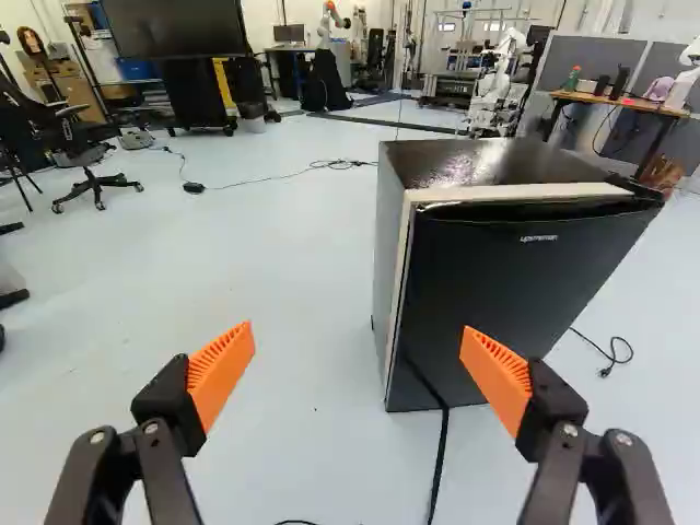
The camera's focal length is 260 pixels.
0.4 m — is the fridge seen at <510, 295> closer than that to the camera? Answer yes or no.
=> no
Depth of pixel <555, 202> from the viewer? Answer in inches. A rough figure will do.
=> Roughly 18 in from the viewpoint.
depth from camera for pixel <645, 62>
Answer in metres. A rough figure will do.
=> About 2.20 m.
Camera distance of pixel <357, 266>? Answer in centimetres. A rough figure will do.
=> Somewhere near 158 cm.
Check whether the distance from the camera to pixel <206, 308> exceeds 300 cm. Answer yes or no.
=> no
